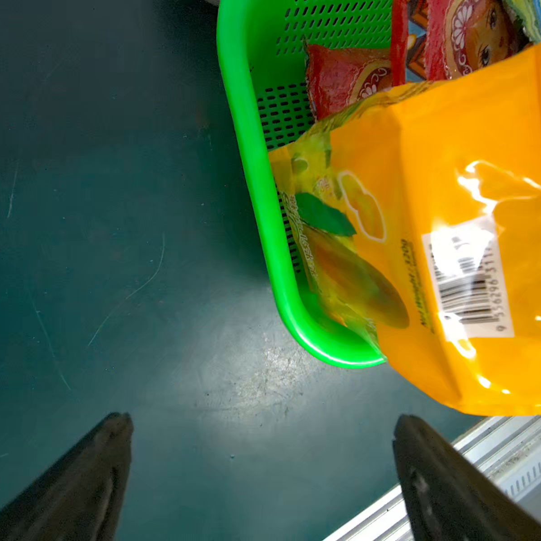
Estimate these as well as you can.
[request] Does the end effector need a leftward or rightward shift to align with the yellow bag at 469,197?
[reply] right
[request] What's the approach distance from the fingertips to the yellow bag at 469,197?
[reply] 3.6 cm
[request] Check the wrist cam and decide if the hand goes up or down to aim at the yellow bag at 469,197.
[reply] up
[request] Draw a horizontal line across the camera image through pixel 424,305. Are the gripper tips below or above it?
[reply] below
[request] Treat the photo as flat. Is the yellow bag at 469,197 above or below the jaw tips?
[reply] above
